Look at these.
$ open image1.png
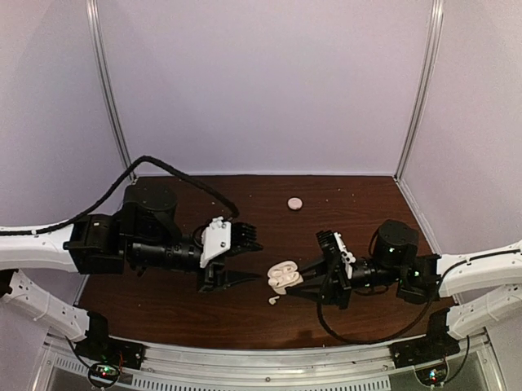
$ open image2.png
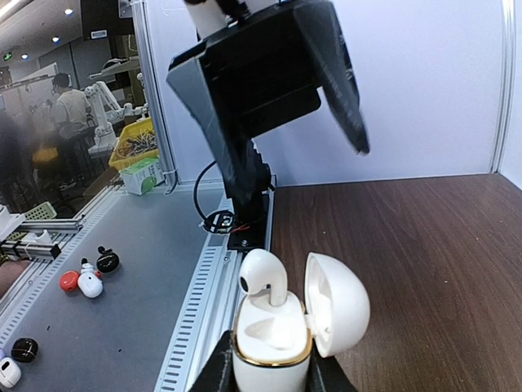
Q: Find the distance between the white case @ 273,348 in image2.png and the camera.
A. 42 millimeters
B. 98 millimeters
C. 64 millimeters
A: C
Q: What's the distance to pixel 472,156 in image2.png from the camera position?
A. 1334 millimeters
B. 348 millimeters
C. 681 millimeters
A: C
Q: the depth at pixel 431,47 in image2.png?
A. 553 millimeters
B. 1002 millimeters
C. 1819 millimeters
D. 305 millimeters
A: A
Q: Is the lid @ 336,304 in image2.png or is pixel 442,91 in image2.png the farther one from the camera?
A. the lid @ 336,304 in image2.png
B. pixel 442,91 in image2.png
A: B
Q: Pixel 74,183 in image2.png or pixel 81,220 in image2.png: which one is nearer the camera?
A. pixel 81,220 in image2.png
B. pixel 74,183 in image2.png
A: A
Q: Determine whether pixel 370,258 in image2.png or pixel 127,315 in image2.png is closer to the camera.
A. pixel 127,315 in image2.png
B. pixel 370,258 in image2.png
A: A
